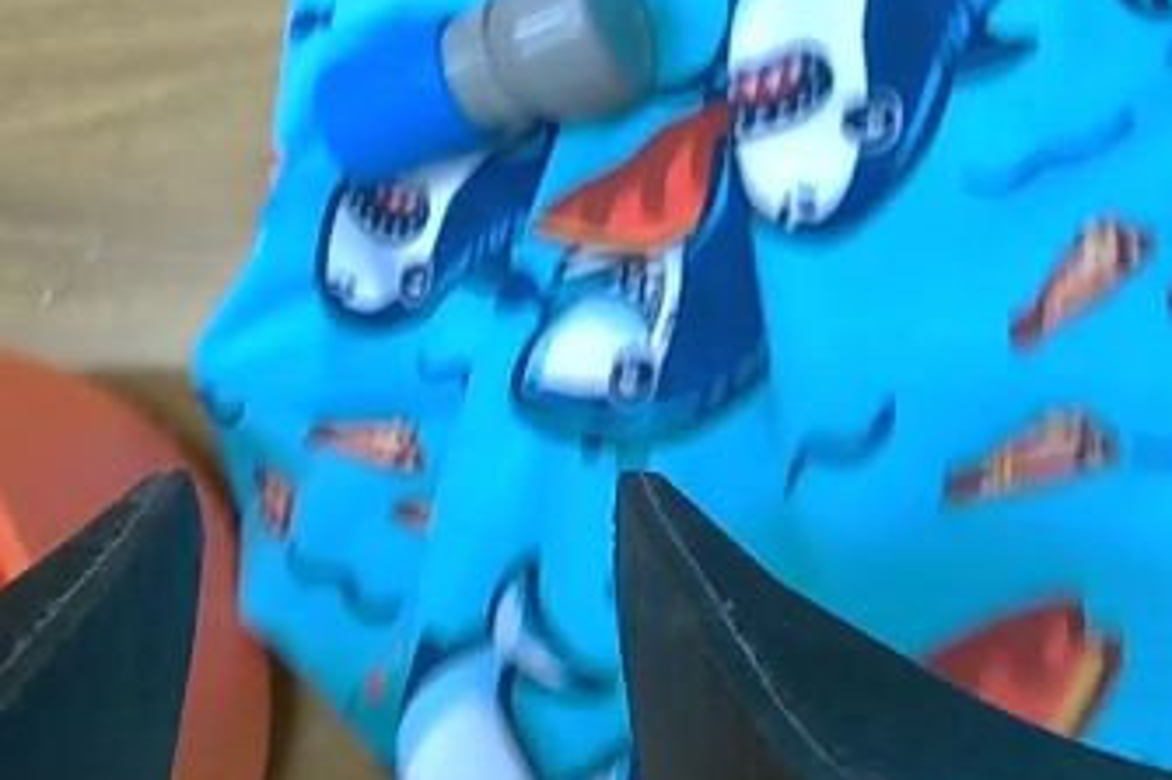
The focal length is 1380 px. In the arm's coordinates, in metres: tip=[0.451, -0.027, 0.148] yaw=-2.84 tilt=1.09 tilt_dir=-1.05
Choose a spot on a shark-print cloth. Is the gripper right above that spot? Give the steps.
Shark-print cloth: pixel (1065, 250)
Where the gripper would land: (686, 529)
Gap right in the picture ≈ 0.070 m
Gap up in the picture ≈ 0.037 m
Picture right, in the arm's axes = (cos(yaw), sin(yaw)) = (cos(-2.84), sin(-2.84)) = (-0.955, -0.297)
Picture up, in the arm's axes = (-sin(yaw), cos(yaw)) = (0.297, -0.955)
Move = gap right × picture right + gap up × picture up = 0.070 × (-0.955, -0.297) + 0.037 × (0.297, -0.955) = (-0.056, -0.056) m
Target = tip + move = (0.451, -0.027) + (-0.056, -0.056) = (0.395, -0.083) m
Length of the move = √((-0.056)² + (-0.056)²) = 0.079 m
Lined up (within 0.02 m)? 0.079 ≥ 0.02, so no
